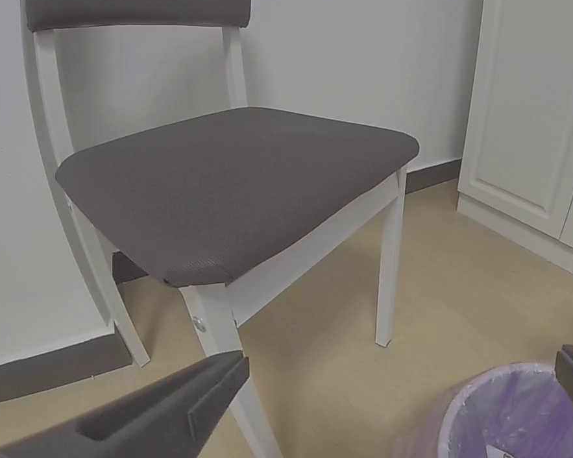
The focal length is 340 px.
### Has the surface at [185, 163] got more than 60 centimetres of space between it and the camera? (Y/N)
N

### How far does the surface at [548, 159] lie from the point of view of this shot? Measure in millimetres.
693

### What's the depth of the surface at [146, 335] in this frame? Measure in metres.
0.745

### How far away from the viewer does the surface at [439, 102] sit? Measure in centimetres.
109.0

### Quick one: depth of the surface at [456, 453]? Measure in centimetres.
26.8

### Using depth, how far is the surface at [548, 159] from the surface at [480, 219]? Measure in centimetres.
34.2

